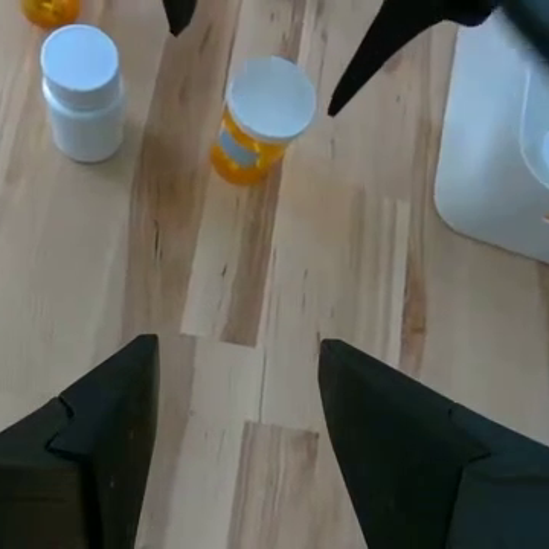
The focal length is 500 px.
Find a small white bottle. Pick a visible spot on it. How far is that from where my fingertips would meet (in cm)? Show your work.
Where the fingertips would meet: at (247, 365), depth ~ 11.0 cm
Small white bottle: at (78, 60), depth ~ 22.8 cm
Forward = object depth - fingertip depth = 22.8 - 11.0 = 11.8 cm
Right of the fingertips ~ -6.7 cm
Down from the fingertips ~ -12.0 cm
Total distance = sqrt(forward**2 + right**2 + down**2) = sqrt(11.8**2 + (-6.7)**2 + (-12.0)**2) = 18.1 cm
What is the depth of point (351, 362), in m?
0.091
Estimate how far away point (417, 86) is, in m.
0.343
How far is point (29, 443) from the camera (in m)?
0.064
